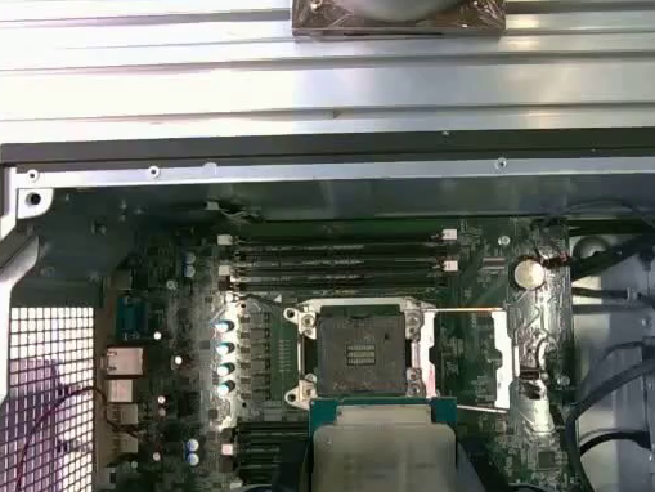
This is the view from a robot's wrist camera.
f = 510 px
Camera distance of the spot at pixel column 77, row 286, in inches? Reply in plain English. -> The distance between the lens and the spot at pixel column 77, row 286 is 11.4 inches.
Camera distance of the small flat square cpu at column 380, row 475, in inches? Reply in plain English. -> The distance between the lens and the small flat square cpu at column 380, row 475 is 6.0 inches.
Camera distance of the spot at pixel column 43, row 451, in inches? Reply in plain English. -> The distance between the lens and the spot at pixel column 43, row 451 is 10.4 inches.
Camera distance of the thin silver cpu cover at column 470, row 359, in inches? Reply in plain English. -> The distance between the lens and the thin silver cpu cover at column 470, row 359 is 13.2 inches.
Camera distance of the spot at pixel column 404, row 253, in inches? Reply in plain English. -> The distance between the lens and the spot at pixel column 404, row 253 is 13.5 inches.
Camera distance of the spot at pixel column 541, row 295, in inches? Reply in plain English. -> The distance between the lens and the spot at pixel column 541, row 295 is 13.2 inches.
